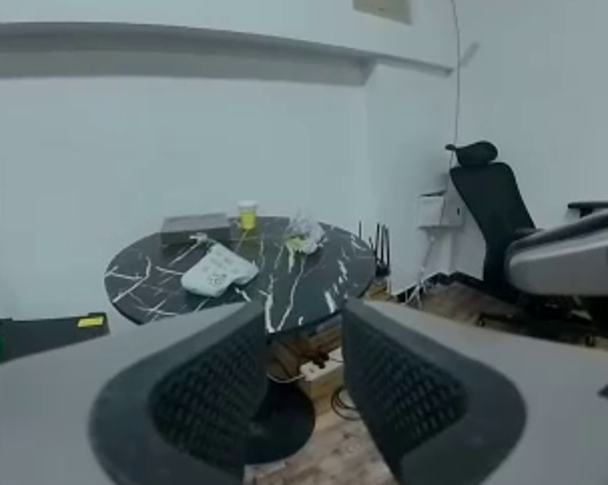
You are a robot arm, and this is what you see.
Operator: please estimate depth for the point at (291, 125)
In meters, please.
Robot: Around 1.324m.
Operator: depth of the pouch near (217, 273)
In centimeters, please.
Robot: The depth is 71.3cm.
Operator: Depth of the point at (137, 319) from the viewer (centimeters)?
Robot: I'd say 60.3cm.
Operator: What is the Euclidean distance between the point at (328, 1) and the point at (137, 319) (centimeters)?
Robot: Roughly 137.0cm in a straight line.
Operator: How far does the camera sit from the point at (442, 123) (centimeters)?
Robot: Looks like 171.1cm.
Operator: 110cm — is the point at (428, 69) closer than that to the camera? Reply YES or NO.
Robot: NO
